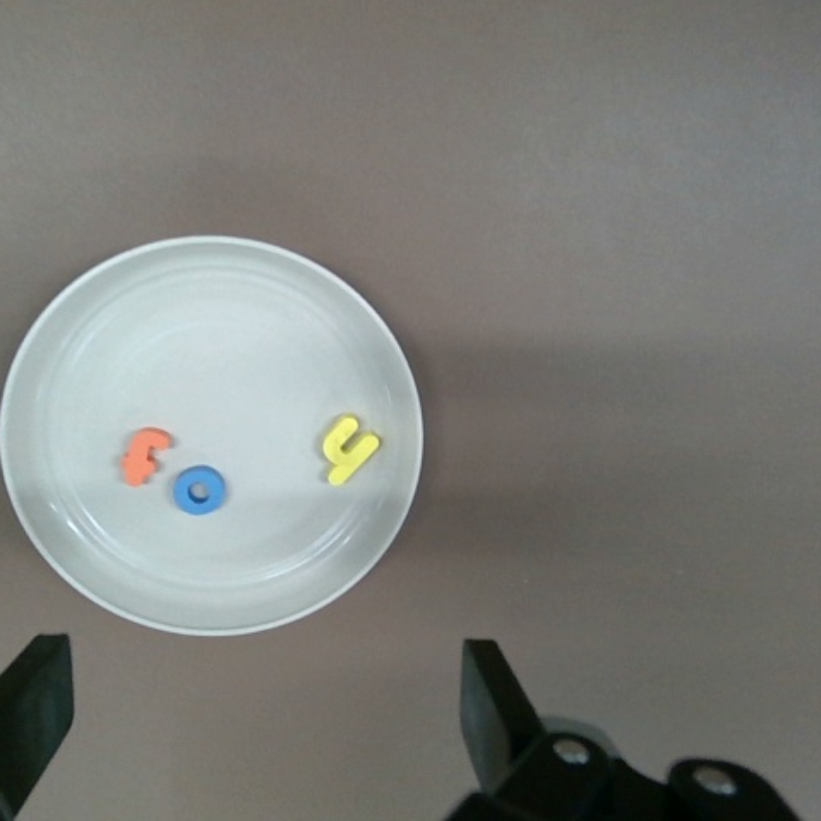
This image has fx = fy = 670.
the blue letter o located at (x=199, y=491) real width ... 2.6 centimetres
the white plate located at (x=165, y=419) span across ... 19.8 centimetres
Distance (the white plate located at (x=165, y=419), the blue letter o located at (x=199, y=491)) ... 4.1 centimetres
